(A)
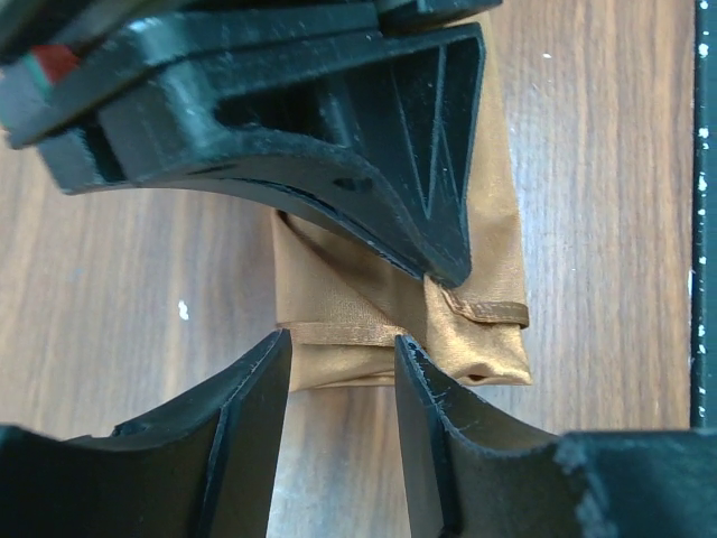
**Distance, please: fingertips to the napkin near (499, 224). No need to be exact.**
Around 4 inches.

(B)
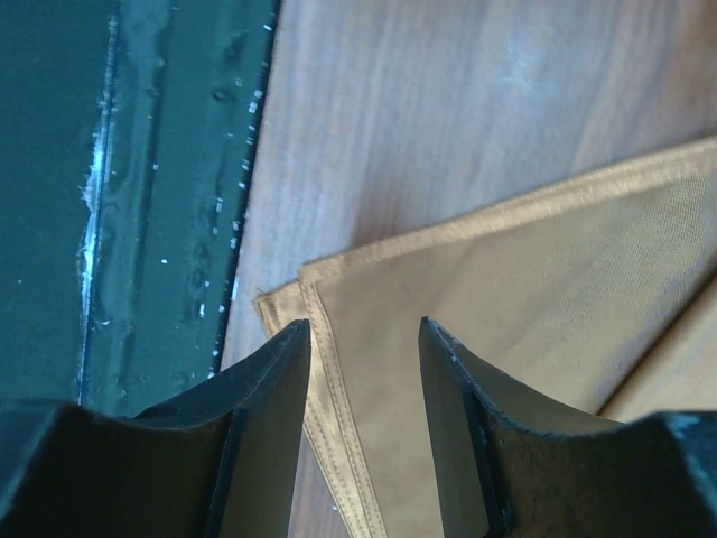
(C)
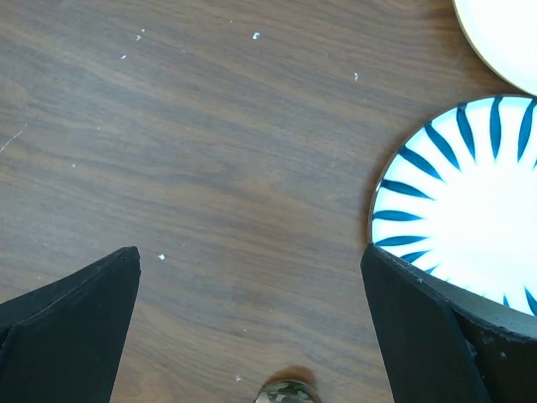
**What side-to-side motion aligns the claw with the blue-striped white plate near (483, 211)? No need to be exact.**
Right: 7 inches.

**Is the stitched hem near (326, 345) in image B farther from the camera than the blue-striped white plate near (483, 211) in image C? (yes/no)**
No.

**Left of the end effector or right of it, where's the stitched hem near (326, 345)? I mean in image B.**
Left.

